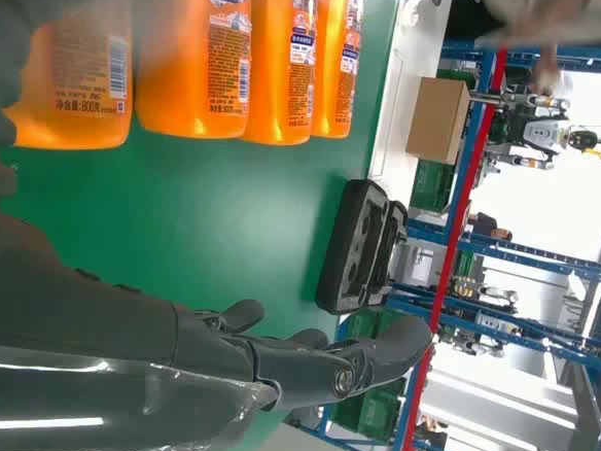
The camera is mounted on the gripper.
- How far does the spot at pixel (x=75, y=36) lie from the point of view of this shot?
- The camera is 0.209 meters from the spot at pixel (x=75, y=36).
- Distance of the spot at pixel (x=44, y=217) relative to the spot at pixel (x=253, y=289)?
- Somewhere around 0.315 meters.
- Quick one: depth of the spot at pixel (x=30, y=211)?
- It's 0.277 meters away.
